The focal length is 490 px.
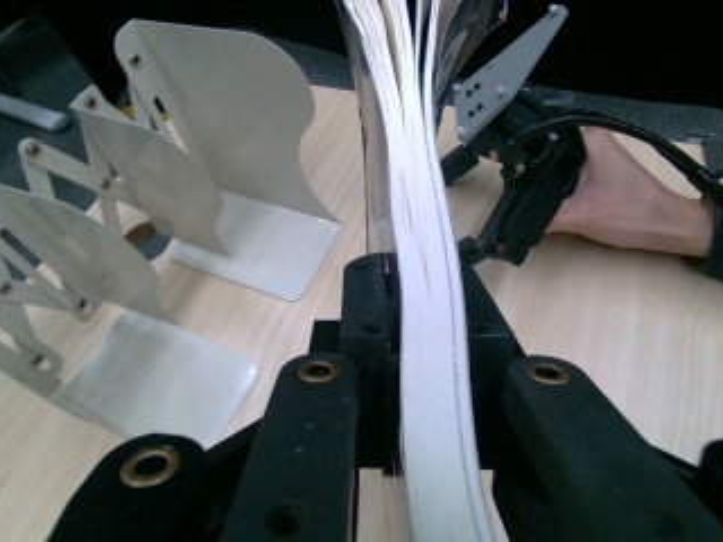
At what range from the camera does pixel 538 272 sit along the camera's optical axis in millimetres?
383

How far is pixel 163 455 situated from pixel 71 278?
1.146 feet

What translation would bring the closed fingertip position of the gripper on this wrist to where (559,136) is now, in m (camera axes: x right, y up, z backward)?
(0.118, 0.094, -0.202)

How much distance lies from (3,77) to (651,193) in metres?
2.363

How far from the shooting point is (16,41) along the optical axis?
84.62 inches

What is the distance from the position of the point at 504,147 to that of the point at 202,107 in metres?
0.232

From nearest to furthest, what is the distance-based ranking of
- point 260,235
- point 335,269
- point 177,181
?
1. point 177,181
2. point 335,269
3. point 260,235

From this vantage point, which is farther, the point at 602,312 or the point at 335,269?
the point at 335,269

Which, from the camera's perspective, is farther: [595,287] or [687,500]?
[595,287]

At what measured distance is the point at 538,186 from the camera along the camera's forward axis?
320 mm

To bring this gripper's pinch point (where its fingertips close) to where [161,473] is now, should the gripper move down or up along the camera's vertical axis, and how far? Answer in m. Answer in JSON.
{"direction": "down", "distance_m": 0.017}

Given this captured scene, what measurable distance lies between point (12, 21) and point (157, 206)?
259.9cm

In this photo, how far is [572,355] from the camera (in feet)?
1.122

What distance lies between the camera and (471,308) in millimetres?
90

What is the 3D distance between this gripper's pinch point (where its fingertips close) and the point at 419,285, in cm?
3.9

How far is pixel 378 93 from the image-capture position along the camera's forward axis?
0.087 meters

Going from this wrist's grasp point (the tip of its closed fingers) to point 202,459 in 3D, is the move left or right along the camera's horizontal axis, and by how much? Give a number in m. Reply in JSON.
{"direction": "left", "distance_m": 0.030}

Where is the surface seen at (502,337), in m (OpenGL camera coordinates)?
(0.023, -0.011, -0.080)

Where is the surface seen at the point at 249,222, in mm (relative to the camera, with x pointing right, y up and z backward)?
(-101, 44, -446)

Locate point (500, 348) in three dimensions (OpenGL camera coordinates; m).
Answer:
(0.023, -0.013, -0.080)

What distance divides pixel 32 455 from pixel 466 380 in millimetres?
392

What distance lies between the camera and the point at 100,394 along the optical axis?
14.46 inches

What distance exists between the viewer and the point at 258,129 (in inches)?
14.71

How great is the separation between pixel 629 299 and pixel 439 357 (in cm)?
34.6

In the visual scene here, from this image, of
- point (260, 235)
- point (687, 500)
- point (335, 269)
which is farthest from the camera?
point (260, 235)

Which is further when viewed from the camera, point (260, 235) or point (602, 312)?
point (260, 235)

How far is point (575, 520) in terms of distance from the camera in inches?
2.01
